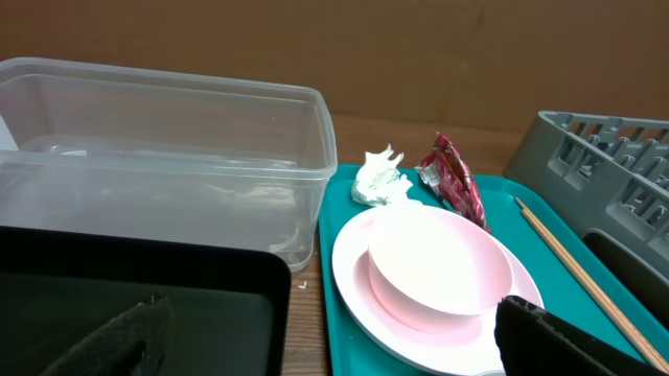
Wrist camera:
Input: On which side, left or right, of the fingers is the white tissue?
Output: Right
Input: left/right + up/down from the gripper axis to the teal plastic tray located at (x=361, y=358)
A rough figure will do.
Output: 2cm right, 15cm down
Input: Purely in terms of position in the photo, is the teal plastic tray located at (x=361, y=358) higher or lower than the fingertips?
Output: Lower
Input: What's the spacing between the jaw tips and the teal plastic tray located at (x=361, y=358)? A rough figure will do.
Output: 18cm
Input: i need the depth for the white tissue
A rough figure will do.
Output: 40cm
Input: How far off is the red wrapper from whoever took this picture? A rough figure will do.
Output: 43cm
